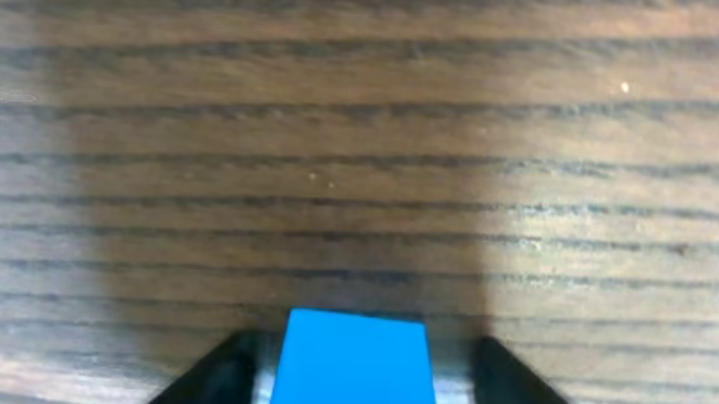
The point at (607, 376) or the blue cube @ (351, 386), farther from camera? The point at (607, 376).
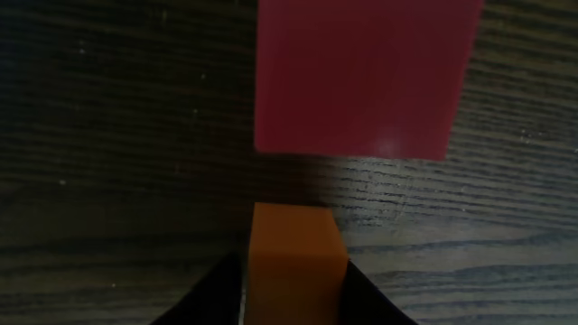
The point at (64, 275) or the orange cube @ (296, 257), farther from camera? The point at (64, 275).
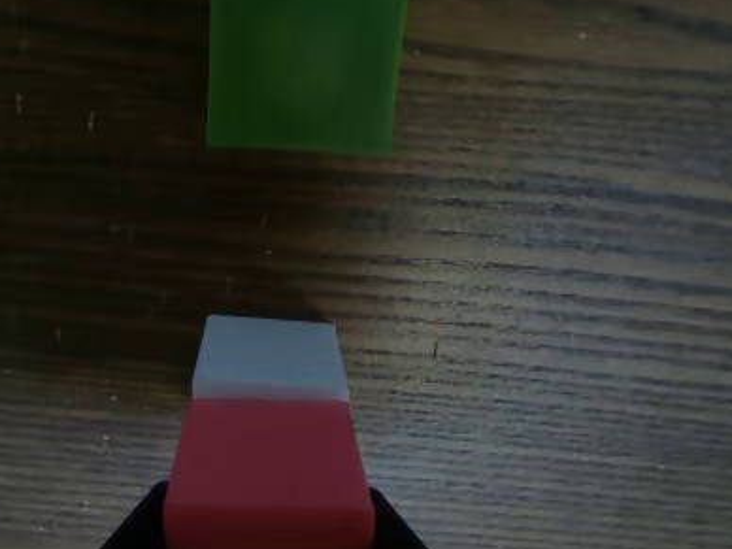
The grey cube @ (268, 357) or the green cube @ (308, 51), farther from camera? The grey cube.
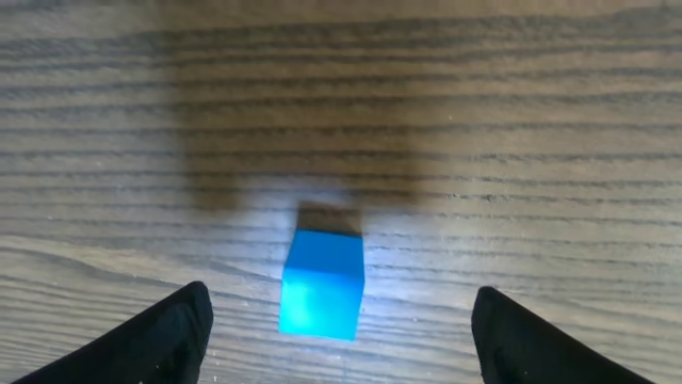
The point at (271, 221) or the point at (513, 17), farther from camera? The point at (271, 221).
